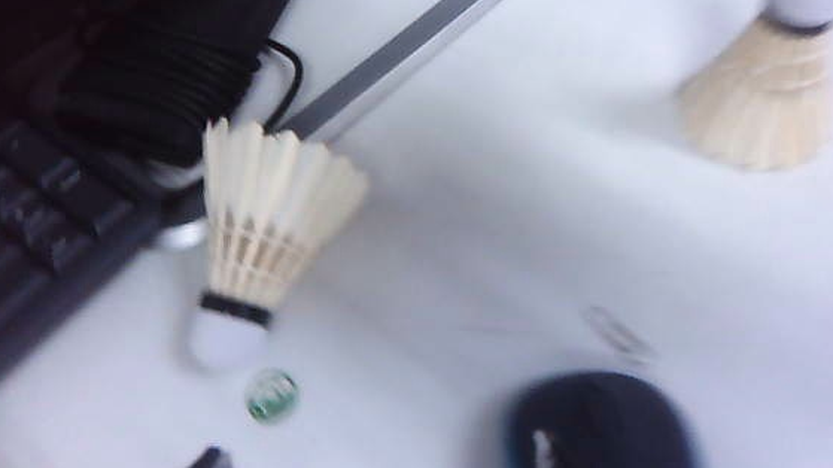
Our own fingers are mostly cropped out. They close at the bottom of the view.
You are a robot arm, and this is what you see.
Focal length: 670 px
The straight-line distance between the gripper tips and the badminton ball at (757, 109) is 23cm.
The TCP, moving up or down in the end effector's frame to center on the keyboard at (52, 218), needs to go 6cm down.
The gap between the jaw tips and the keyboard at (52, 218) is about 23cm.
